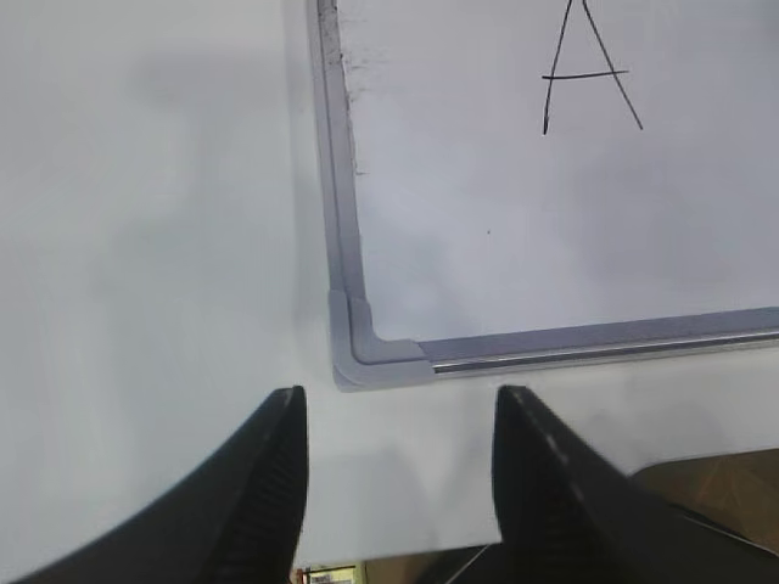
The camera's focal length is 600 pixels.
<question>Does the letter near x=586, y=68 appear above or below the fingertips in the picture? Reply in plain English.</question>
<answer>In the picture, the letter near x=586, y=68 is above the fingertips.</answer>
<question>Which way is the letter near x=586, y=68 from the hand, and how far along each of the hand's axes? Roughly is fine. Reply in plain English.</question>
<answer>The gripper-frame move from the fingertips to the letter near x=586, y=68 is 0.11 meters right, 0.06 meters up and 0.26 meters forward.</answer>
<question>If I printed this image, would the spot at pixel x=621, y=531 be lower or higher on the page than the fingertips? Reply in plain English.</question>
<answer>The spot at pixel x=621, y=531 is lower in the image.</answer>
